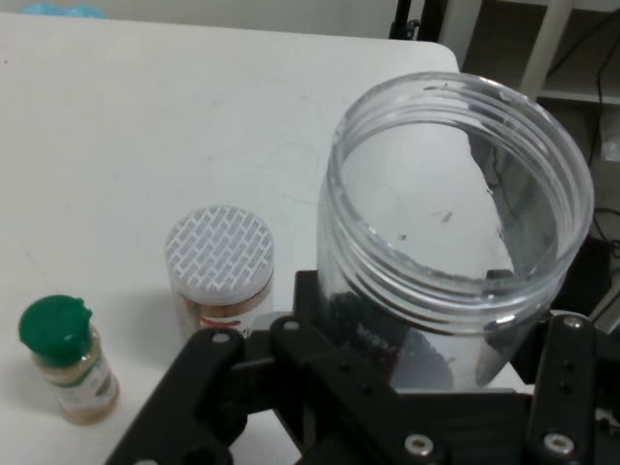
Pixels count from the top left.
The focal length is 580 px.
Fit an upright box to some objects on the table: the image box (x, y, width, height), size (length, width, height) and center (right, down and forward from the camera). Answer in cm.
1. green-capped spice bottle: [18, 295, 101, 129]; [3.5, 3.5, 10.1]; [-14.2, 8.3, 36.3] cm

